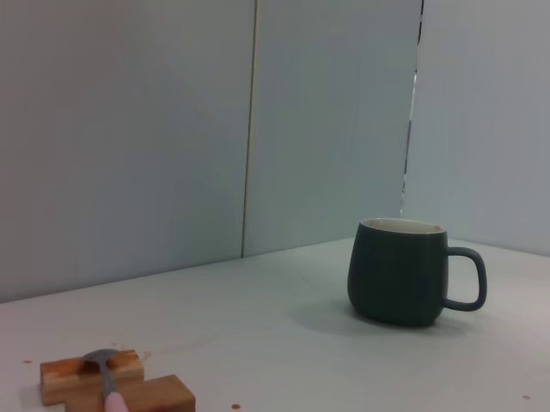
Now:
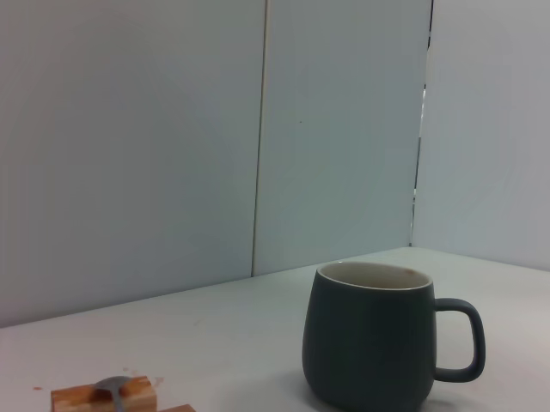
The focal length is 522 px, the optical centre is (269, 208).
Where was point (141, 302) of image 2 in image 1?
[130, 281]
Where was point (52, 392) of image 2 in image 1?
[41, 365]
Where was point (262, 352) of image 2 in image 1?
[249, 330]
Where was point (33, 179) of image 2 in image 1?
[22, 157]
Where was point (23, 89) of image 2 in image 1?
[13, 66]
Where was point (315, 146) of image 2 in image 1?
[306, 130]
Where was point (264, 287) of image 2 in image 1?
[253, 268]
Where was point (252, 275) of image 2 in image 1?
[242, 256]
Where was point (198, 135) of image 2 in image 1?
[188, 116]
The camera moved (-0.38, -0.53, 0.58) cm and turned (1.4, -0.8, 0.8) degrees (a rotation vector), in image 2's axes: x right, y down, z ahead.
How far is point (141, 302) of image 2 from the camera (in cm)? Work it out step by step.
Same point in image 1: (130, 281)
Lens distortion: small
Without the rotation = (130, 281) rotated by (-1.4, 0.8, -0.8) degrees = (138, 296)
Parallax in y = 296 - 302 = -6 px, too small to triangulate
Depth by eye ~ 55.6 cm
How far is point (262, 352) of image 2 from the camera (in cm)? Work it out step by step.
Same point in image 1: (249, 330)
Lens distortion: small
Without the rotation = (249, 330) rotated by (-1.4, 0.8, -0.8) degrees = (258, 344)
Parallax in y = 344 - 352 = -8 px, too small to triangulate
Depth by eye ~ 44.2 cm
